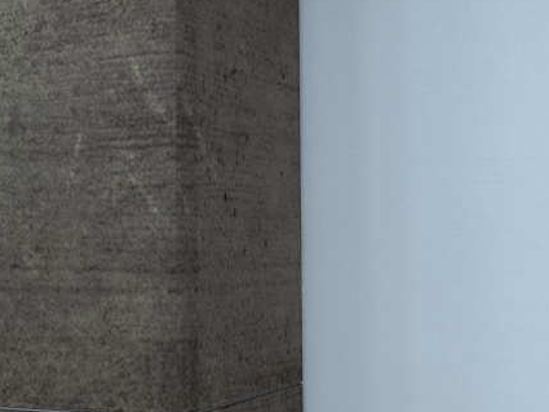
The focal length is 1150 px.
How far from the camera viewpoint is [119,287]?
143cm

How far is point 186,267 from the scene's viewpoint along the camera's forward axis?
1425 mm

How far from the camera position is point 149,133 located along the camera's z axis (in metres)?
1.42

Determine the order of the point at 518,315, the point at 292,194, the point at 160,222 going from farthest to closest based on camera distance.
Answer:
the point at 292,194
the point at 518,315
the point at 160,222

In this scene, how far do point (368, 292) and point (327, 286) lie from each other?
0.07 m

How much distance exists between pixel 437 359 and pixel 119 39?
0.66m

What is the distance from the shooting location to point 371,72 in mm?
1739

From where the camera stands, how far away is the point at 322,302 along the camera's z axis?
1.76 metres

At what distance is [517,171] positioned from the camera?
165cm

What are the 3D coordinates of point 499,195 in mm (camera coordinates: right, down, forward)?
(324, -15, 1657)

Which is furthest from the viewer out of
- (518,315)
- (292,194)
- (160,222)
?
(292,194)

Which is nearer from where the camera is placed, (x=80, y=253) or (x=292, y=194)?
(x=80, y=253)

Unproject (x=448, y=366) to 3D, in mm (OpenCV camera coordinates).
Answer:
(253, 232, 1679)

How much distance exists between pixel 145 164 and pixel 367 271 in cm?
45

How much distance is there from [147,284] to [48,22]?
37 centimetres

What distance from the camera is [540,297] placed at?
5.35 ft

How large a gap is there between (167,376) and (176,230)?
0.18 meters

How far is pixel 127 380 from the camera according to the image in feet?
4.68

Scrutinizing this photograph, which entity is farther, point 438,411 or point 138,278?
point 438,411

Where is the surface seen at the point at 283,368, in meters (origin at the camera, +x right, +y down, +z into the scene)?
(0.01, 0.24, 1.70)

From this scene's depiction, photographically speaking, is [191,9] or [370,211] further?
[370,211]

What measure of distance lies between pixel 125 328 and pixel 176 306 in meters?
0.08

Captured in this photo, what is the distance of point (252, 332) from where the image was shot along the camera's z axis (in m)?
1.60
